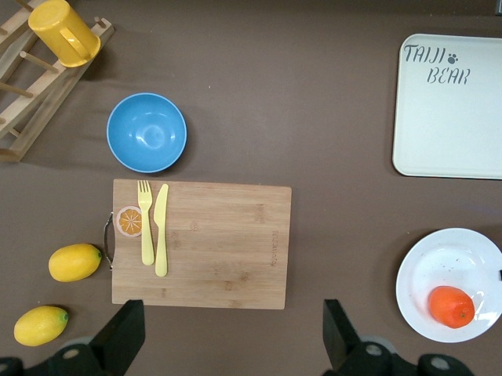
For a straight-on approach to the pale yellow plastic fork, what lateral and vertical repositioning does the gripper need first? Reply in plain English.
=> The gripper is lined up with the pale yellow plastic fork once it moves 18.8 cm to the left and 1.2 cm up.
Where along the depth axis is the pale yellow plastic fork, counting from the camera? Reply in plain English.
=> From where the picture was taken, the pale yellow plastic fork is about 55.4 cm away.
